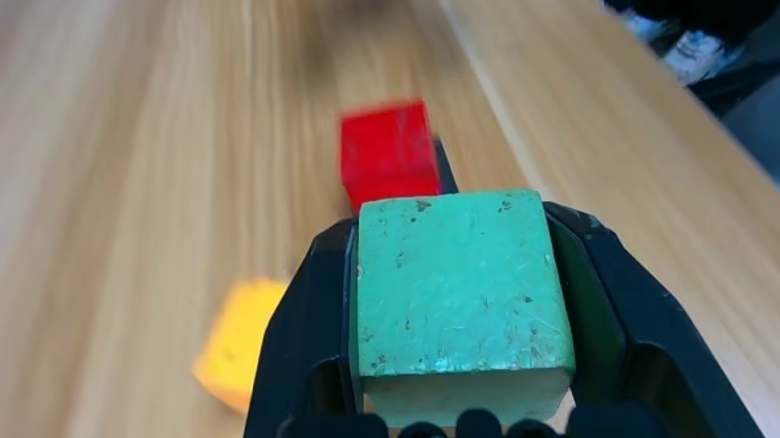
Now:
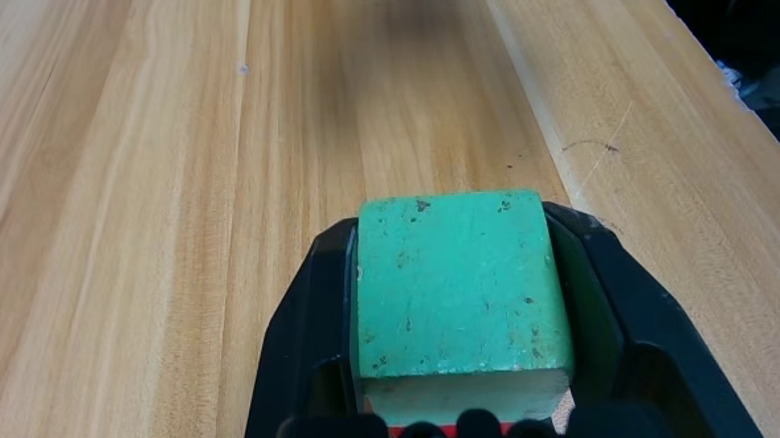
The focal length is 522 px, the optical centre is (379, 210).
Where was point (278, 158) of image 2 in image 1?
[279, 97]
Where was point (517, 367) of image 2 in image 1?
moved
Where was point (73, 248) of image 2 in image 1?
[144, 171]
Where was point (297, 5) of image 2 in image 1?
[286, 0]
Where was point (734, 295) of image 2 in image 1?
[589, 125]
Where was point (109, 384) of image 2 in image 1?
[178, 238]
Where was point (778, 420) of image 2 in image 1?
[607, 185]
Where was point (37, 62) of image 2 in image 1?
[100, 67]
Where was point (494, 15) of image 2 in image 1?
out of view
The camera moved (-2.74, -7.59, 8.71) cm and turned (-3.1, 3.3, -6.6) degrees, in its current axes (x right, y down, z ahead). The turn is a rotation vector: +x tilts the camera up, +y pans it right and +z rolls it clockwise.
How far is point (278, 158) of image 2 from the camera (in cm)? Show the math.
In image 1: (279, 97)
Lens distortion: small
Without the rotation = (279, 97) rotated by (3.1, -3.3, 6.6) degrees = (262, 53)
Disparity in y = 53 - 158 = -105 px
Pixels from centre = 53 - 210 = -157 px
Depth = (focal length · move down - pixels from centre · move ahead) / disparity = (522 · (-7.59) - (-157) · 8.71) / (-105) = (-3961.98 - (-1367.47)) / (-105) = -2594.51 / (-105) = 24.7 cm
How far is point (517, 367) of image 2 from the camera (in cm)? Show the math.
In image 1: it moved, so can't triangulate
Estimated depth ≈ 9.3 cm
